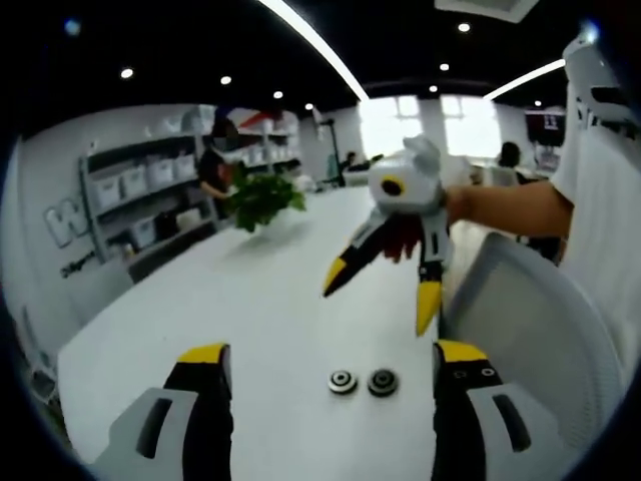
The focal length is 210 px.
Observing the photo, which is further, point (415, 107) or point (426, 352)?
point (415, 107)

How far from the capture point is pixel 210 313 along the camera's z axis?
480mm

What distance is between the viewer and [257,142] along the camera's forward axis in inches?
131.04

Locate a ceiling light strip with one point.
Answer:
(311,42)

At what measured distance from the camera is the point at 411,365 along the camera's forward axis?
27.5 centimetres

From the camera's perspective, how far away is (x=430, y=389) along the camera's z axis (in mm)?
227

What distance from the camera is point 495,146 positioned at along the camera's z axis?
3.44m

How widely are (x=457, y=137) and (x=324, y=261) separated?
507.2 cm

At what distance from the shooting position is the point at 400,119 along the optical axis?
416.9 cm

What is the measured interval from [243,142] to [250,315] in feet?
11.29

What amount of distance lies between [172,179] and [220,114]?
1791 millimetres

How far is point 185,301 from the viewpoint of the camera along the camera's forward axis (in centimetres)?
54.7

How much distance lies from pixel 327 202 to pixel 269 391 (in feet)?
4.29

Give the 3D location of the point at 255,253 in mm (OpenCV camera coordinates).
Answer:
(-283, 24, 821)

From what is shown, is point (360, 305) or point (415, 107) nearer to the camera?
point (360, 305)

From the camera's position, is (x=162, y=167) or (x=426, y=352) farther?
(x=162, y=167)

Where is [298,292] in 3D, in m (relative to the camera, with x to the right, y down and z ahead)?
(-0.070, 0.113, 0.523)

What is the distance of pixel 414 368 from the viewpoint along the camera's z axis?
269mm
